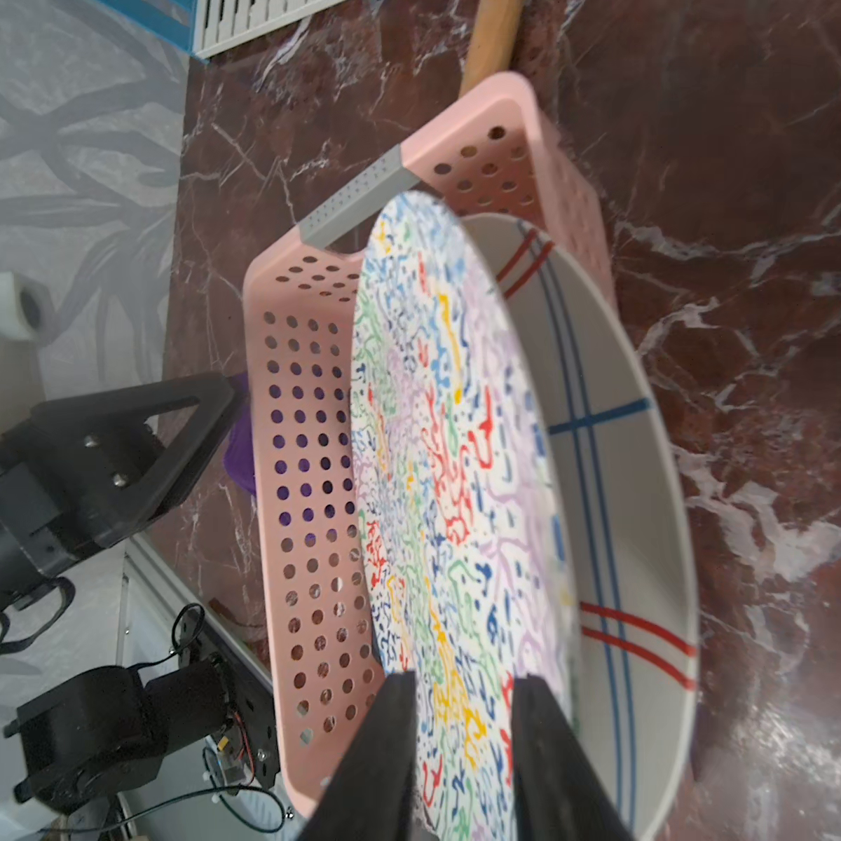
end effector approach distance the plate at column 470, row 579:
60mm
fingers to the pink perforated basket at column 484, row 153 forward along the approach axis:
161mm
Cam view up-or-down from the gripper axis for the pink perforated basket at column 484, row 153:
Up
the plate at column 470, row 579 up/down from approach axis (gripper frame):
Down 29mm
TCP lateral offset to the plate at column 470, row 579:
Left 3mm
